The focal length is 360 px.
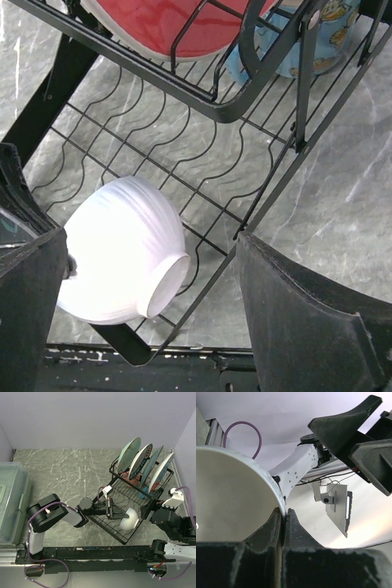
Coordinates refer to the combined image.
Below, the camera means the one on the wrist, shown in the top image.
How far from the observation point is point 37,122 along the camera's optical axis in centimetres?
41.1

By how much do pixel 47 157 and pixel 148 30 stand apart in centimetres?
35.1

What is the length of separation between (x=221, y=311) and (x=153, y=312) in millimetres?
141

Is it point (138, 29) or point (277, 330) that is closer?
point (277, 330)

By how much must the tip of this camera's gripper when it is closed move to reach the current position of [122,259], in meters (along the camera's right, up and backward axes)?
(-0.029, -0.023, -0.080)

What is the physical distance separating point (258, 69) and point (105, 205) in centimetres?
13.9

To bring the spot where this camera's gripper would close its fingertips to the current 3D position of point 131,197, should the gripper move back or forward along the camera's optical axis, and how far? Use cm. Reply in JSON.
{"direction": "forward", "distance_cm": 9.4}

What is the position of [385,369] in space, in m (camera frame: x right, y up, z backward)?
(0.029, -0.027, -0.057)

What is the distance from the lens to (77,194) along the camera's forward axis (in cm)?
42.1

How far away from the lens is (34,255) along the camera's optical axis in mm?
111

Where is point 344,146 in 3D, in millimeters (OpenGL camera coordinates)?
(148, 50, -370)

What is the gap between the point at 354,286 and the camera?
34.7cm

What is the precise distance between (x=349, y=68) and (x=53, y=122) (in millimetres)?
345

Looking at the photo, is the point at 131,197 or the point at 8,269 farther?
the point at 131,197

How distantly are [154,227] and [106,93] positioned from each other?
25.1 cm

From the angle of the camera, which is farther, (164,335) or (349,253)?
(164,335)

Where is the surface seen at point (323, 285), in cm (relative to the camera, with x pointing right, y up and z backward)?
(3.2, -2.2, -9.2)

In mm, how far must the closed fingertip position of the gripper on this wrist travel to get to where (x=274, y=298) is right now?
64

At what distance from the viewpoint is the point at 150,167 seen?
400 millimetres

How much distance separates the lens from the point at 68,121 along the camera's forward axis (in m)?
0.43

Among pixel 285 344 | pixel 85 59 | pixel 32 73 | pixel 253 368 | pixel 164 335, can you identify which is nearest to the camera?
pixel 285 344

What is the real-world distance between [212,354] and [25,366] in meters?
0.29

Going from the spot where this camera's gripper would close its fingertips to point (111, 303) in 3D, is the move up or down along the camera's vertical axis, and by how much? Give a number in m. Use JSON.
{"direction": "down", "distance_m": 0.054}

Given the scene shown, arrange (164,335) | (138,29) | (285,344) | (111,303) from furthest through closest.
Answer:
(164,335)
(111,303)
(138,29)
(285,344)

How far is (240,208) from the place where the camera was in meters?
0.38

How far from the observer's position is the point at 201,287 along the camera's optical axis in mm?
381

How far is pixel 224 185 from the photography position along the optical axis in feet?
1.28
